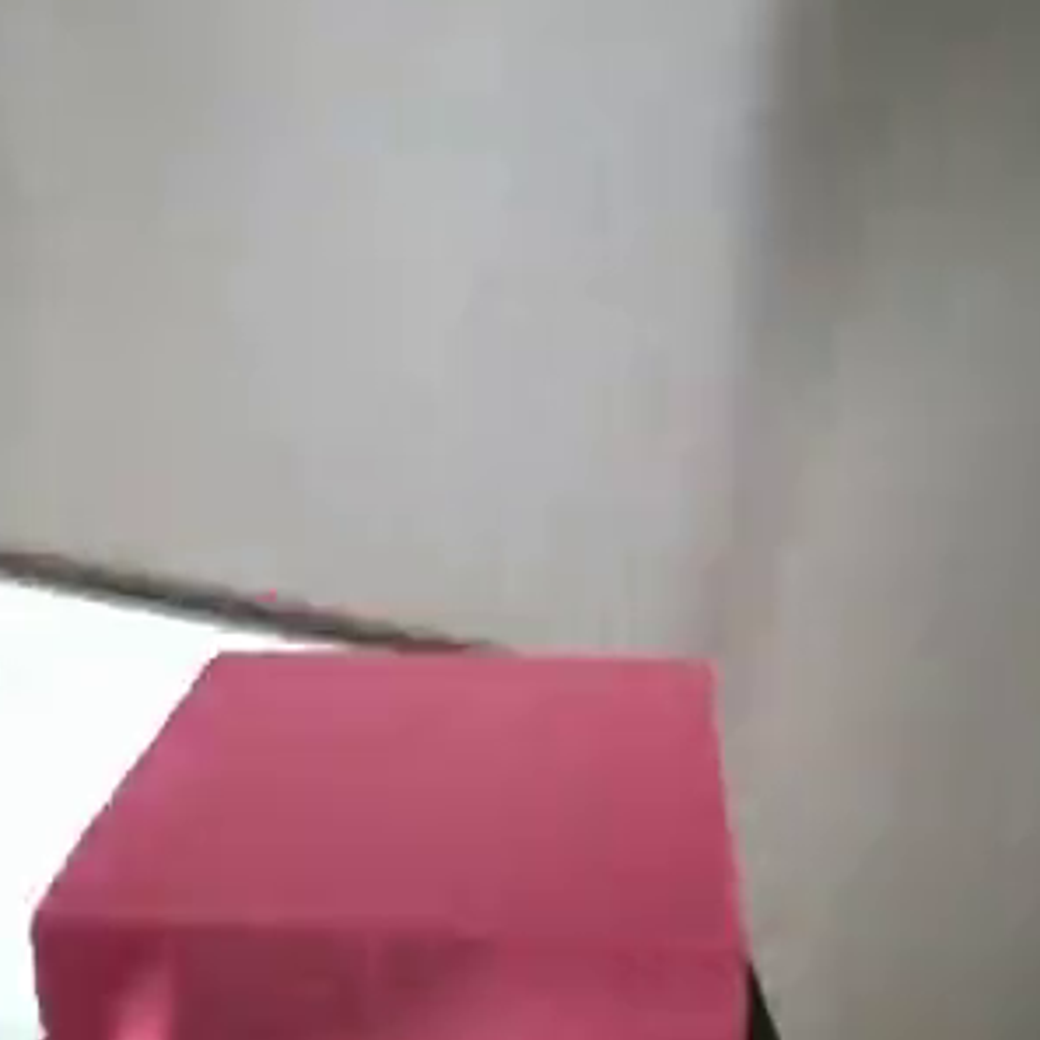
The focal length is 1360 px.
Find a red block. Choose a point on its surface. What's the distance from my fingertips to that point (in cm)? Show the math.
Where the fingertips would meet: at (434, 1006), depth ≈ 15.6 cm
Red block: at (397, 975), depth ≈ 11.0 cm
Forward = object depth - fingertip depth = 11.0 - 15.6 = -4.6 cm
Right of the fingertips ≈ -0.1 cm
Down from the fingertips ≈ -1.7 cm
Distance = √(forward² + right² + down²) = √((-4.6)² + (-0.1)² + (-1.7)²) = 4.9 cm
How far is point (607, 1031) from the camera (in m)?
0.111
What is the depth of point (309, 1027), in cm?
11.2
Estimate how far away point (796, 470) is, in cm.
34.6
